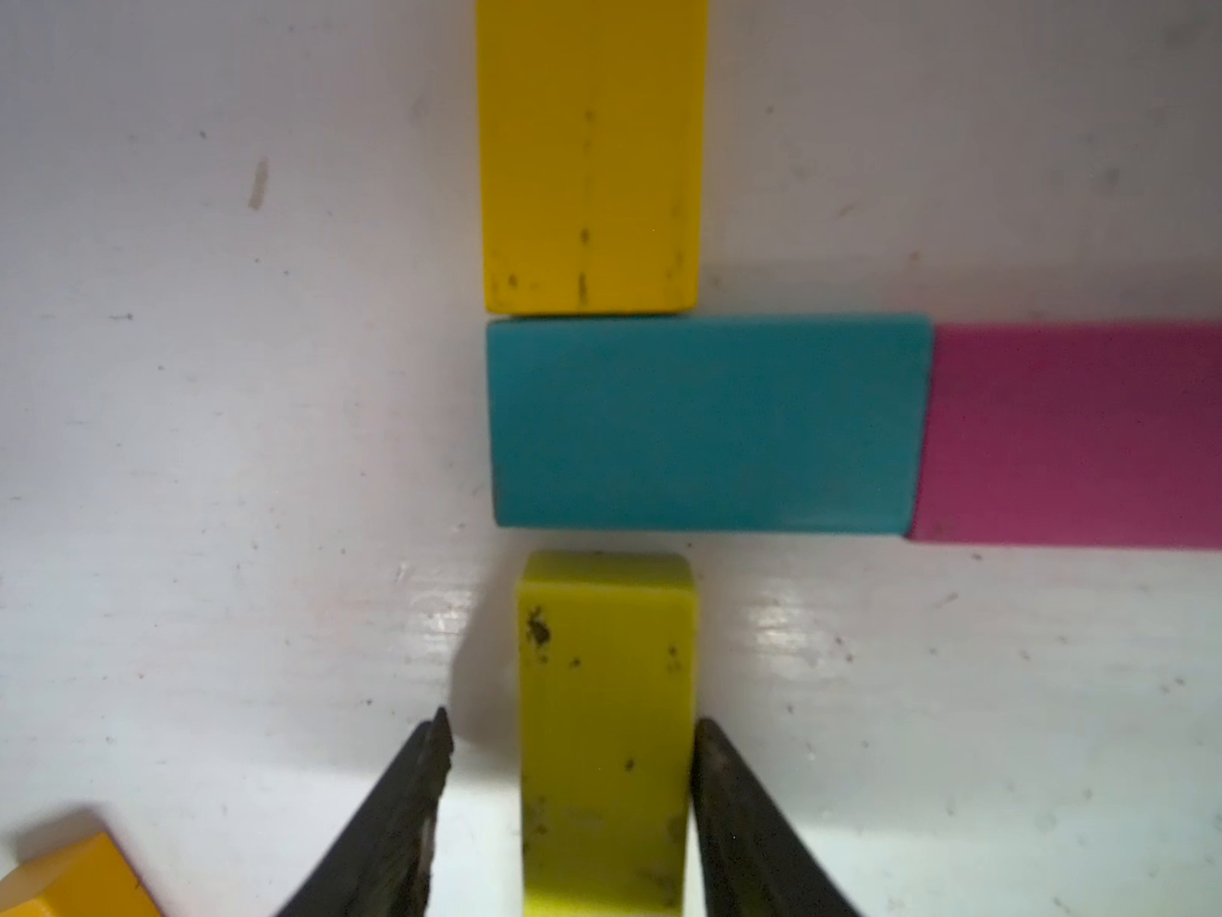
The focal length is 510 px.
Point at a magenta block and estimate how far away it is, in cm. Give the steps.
Position in the image: (1108, 432)
Opposite edges: (1099, 324), (1099, 547)
Span in pixels = 547 - 324 = 223 px
Real span ≈ 2.9 cm
Distance from the camera = focal length · real span / span in pixels = 510 · 2.9 / 223 = 6.6 cm
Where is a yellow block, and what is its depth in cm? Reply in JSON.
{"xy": [589, 160], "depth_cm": 6.9}
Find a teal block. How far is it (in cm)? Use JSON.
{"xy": [706, 420], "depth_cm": 7.3}
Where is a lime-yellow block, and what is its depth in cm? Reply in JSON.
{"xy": [604, 565], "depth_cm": 8.7}
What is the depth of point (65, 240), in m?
0.090
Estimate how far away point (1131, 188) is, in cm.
7.3
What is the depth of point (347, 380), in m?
0.091
